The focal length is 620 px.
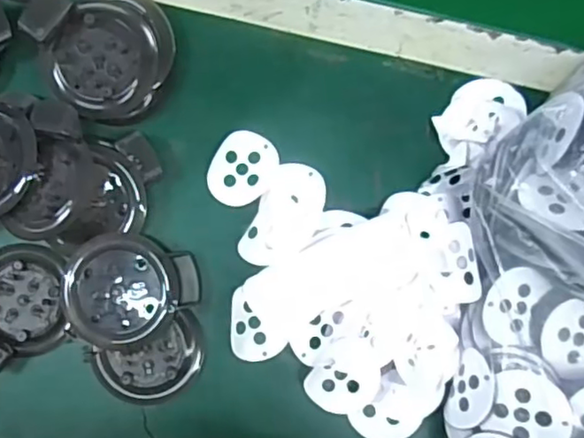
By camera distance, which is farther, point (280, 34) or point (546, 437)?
point (280, 34)

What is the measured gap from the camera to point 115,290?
1.518 ft

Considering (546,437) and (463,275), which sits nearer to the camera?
(546,437)

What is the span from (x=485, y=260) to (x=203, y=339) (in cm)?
22.2

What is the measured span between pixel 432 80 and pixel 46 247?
0.34 metres

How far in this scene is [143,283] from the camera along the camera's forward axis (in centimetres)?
46.8

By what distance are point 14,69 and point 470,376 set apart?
0.44 m

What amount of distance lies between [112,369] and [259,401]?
0.403ft

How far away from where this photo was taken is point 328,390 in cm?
50.2

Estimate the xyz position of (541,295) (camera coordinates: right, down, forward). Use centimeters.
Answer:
(18.5, 5.9, 49.0)

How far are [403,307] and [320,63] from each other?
0.21 metres

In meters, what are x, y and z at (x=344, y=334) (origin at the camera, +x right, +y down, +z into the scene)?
(0.041, 0.092, 0.497)

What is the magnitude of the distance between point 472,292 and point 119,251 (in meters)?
0.28

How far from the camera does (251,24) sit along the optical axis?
1.693 feet

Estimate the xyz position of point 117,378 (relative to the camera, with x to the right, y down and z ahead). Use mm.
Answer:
(-140, 128, 473)

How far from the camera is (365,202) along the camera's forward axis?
20.43 inches

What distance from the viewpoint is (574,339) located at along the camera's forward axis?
1.609ft

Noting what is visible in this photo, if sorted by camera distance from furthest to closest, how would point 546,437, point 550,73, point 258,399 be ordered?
point 550,73 → point 258,399 → point 546,437

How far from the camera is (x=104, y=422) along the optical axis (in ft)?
1.59

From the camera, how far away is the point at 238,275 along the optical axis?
1.626 ft

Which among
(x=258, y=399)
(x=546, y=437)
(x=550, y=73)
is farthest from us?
(x=550, y=73)

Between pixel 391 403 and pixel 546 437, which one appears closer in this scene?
pixel 546 437

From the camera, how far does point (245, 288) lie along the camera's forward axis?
0.50 metres
